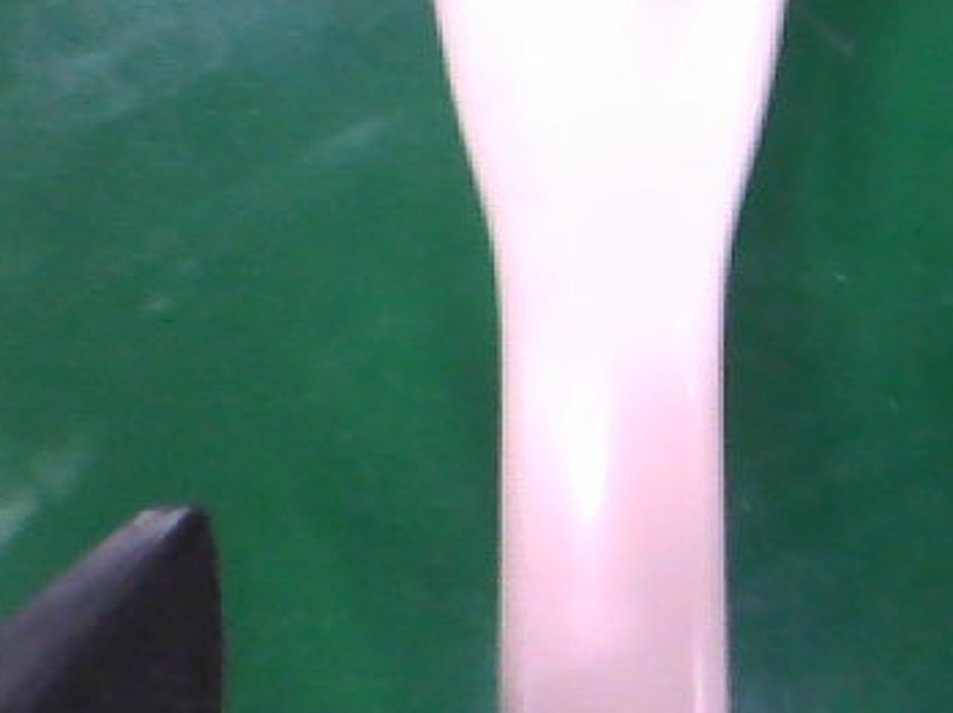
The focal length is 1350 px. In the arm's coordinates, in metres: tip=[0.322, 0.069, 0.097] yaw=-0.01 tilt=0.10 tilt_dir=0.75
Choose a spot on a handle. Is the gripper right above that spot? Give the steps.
Handle: at (610, 189)
Where the gripper would land: (597, 469)
Gap right in the picture ≈ 0.002 m
Gap up in the picture ≈ 0.029 m
Picture right, in the arm's axes = (cos(yaw), sin(yaw)) = (cos(-0.01), sin(-0.01)) = (1.000, -0.010)
Picture up, in the arm's axes = (-sin(yaw), cos(yaw)) = (0.010, 1.000)
Move = gap right × picture right + gap up × picture up = 0.002 × (1.000, -0.010) + 0.029 × (0.010, 1.000) = (0.002, 0.029) m
New position = tip + move = (0.322, 0.069) + (0.002, 0.029) = (0.324, 0.098) m
Distance to move = √(0.002² + 0.029²) = 0.029 m
Lined up (within 0.02 m)? 0.029 ≥ 0.02, so no
